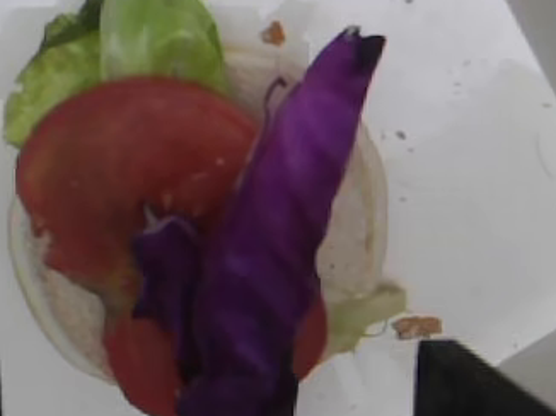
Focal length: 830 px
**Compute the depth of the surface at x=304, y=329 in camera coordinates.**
190 mm

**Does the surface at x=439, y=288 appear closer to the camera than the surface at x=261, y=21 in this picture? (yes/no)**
no

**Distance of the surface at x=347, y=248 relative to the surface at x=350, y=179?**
17 mm

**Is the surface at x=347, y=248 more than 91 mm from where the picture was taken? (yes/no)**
yes

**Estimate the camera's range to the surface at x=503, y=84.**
214 mm

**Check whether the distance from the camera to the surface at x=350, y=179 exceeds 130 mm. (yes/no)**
yes

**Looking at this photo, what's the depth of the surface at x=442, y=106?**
213 mm

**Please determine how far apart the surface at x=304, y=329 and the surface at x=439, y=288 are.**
56 mm

